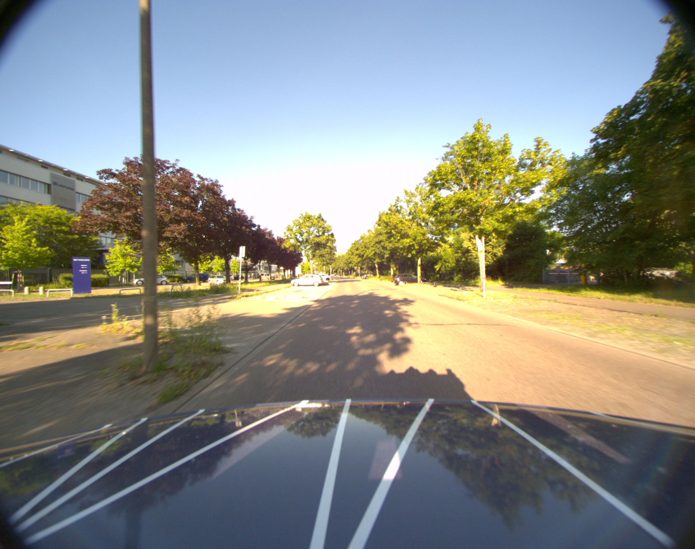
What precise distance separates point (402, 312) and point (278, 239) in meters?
51.4

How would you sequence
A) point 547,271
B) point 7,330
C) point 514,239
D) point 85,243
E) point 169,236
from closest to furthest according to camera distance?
point 7,330, point 169,236, point 547,271, point 514,239, point 85,243

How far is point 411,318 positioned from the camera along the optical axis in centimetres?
885

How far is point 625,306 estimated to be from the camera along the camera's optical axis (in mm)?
10470

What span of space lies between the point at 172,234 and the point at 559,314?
24612 millimetres

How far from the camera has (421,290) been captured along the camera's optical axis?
22380 mm

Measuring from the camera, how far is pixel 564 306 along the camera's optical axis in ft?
36.7

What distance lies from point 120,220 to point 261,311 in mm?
14254

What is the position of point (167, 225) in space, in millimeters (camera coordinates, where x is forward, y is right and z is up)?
(19965, -14826, 4207)

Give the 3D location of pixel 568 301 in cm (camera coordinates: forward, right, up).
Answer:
(1213, 1094, -123)

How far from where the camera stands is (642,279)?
13529 mm

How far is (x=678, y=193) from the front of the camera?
9195 millimetres

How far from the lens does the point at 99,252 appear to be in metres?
39.8

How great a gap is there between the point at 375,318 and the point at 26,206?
52449 mm

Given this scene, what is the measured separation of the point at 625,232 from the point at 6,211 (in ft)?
207

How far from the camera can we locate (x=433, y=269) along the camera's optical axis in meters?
40.3

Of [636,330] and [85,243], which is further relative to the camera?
[85,243]

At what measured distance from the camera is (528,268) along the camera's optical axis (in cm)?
2623

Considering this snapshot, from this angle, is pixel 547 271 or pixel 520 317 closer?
pixel 520 317

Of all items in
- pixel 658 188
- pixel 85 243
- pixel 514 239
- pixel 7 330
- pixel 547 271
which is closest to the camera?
pixel 7 330

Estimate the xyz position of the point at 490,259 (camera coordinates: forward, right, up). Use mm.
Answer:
(26892, 15557, 2000)

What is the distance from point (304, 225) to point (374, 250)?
15.7 meters

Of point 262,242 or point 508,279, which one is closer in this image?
point 508,279
